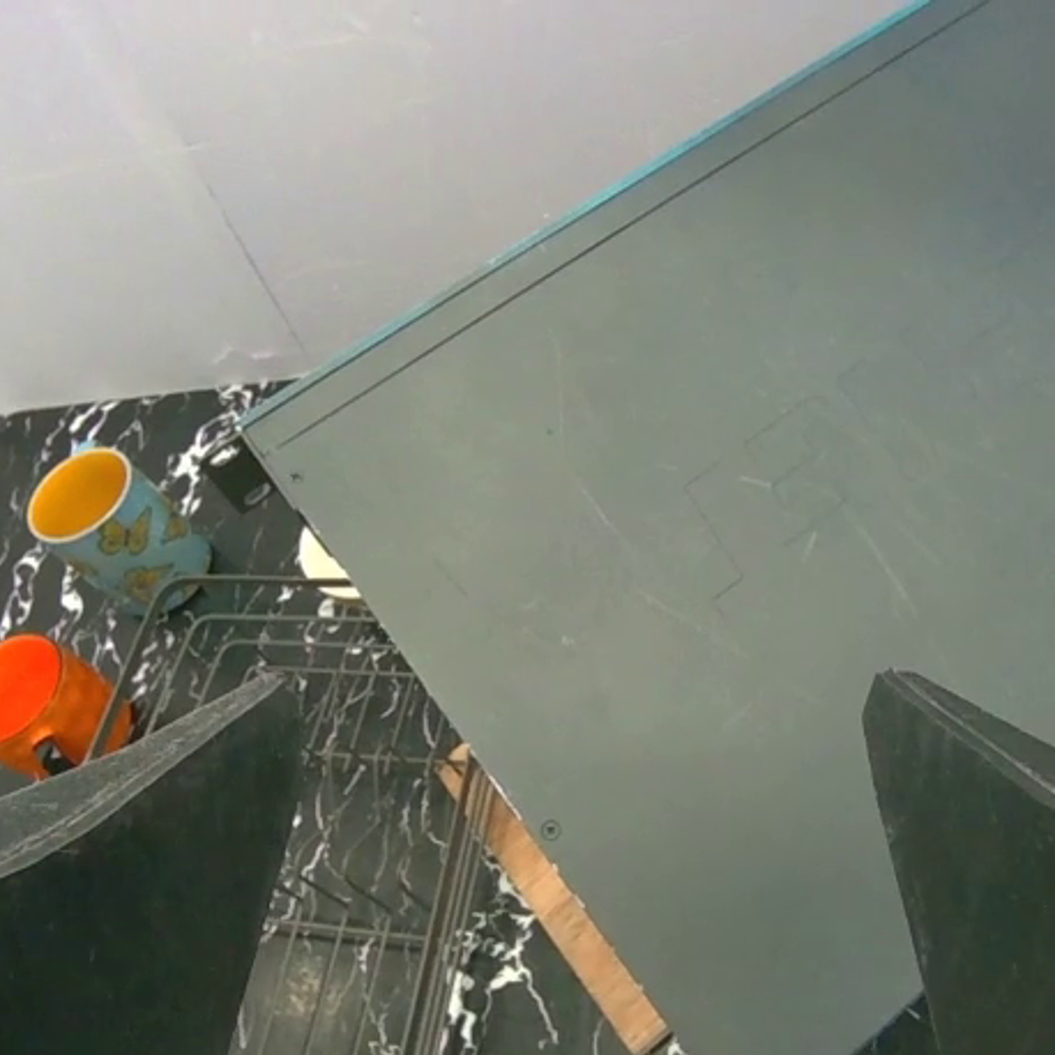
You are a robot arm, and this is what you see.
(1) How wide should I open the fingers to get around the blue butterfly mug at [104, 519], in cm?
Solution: 8.2 cm
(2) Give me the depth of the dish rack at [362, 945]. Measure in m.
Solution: 0.612 m
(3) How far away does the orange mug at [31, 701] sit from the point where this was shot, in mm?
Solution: 669 mm
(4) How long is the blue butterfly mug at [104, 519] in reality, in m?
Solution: 0.120 m
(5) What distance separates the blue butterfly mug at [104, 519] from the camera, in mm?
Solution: 704 mm
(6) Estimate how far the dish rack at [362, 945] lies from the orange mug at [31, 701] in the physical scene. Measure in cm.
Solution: 28.3 cm
